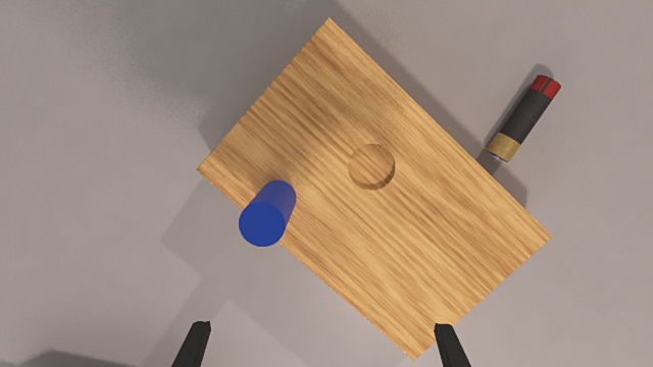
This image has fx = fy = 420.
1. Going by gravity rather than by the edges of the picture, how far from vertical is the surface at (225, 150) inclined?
90°.
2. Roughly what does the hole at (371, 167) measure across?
2.5 cm.
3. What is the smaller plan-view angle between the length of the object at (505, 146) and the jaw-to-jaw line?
60°.
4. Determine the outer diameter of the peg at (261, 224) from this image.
2.0 cm.
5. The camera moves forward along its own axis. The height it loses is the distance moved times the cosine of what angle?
12°.
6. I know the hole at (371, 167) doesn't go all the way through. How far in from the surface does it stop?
0.5 cm.
